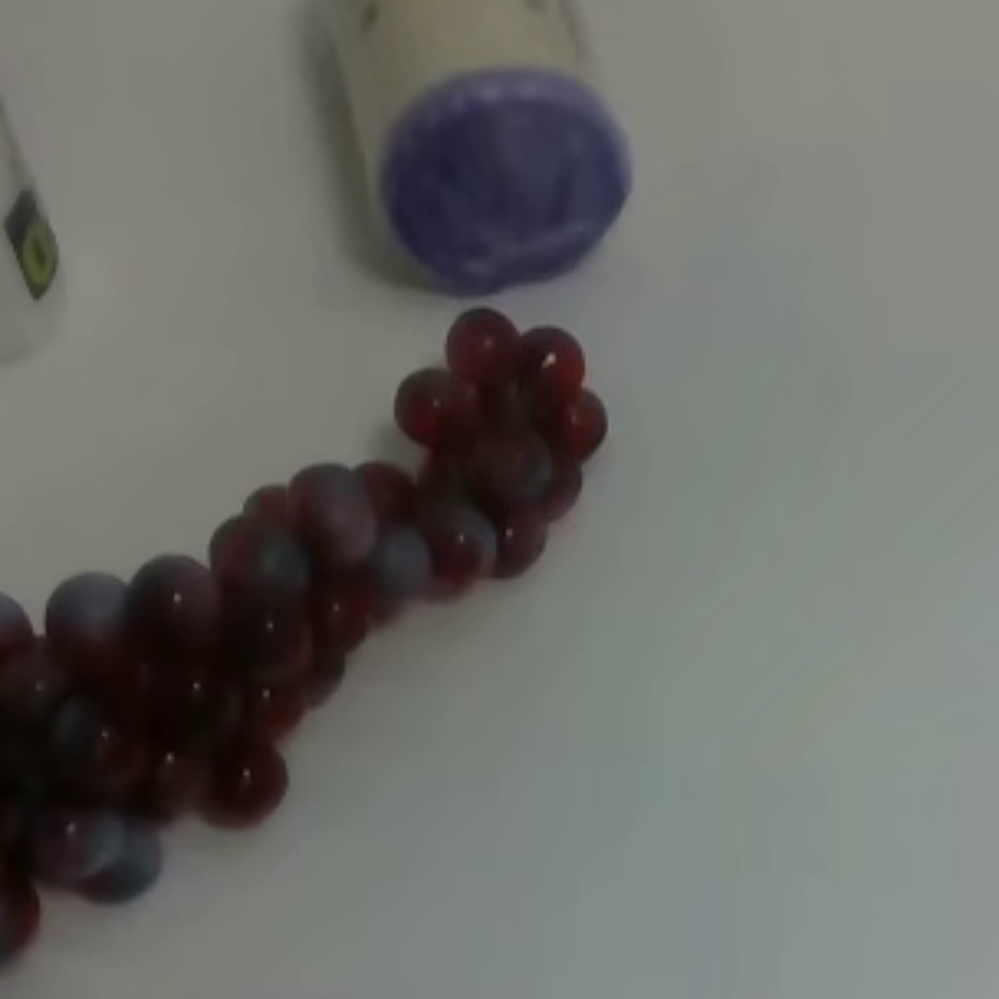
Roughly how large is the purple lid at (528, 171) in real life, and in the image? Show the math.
Real span ≈ 6.2 cm
Endpoints: (382, 201), (624, 153)
Span in pixels = √((624 − 382)² + (201 − 153)²) = 247 px
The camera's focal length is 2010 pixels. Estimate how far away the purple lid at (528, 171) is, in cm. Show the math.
Depth = focal length × real span ÷ span in pixels = 2010 × 6.2 ÷ 247 = 50.5 cm
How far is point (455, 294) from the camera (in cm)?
53.9
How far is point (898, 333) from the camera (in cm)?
52.9
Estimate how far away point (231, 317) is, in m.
0.534
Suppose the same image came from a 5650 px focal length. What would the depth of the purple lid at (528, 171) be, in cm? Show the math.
Depth = focal length × real span ÷ span in pixels = 5650 × 6.2 ÷ 247 = 141.8 cm
